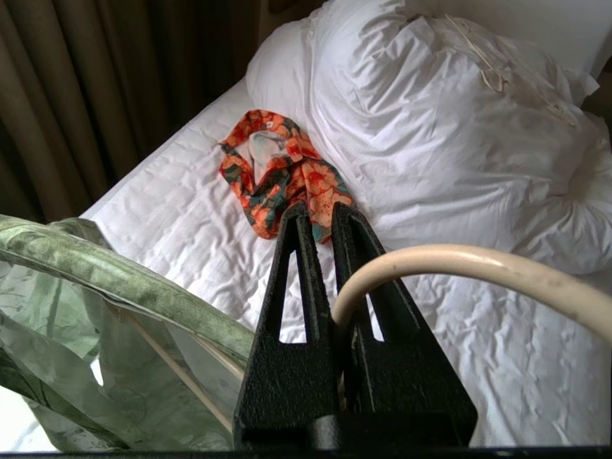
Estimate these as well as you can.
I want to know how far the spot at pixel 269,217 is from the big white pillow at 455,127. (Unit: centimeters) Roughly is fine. 43
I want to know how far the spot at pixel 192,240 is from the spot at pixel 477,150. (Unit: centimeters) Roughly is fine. 64
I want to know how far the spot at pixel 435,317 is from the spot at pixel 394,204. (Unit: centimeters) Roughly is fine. 25
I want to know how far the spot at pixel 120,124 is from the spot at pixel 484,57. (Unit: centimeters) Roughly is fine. 136
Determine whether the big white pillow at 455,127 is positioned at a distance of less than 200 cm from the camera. Yes.
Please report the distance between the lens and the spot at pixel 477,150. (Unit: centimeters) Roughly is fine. 84
